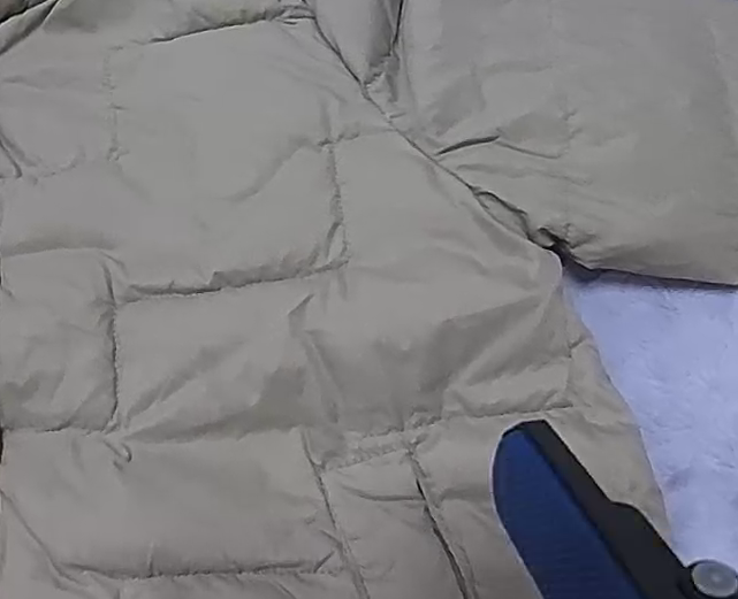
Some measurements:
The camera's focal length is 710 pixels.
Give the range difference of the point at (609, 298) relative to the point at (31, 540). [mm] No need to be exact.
55 millimetres

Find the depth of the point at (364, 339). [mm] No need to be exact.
270 millimetres

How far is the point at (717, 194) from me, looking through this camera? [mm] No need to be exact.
299 millimetres

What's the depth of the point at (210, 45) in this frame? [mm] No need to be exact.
301 millimetres

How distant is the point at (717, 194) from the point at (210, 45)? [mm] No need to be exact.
245 millimetres

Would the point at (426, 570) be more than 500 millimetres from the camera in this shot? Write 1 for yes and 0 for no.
0

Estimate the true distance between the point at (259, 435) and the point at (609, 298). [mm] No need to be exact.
160 millimetres

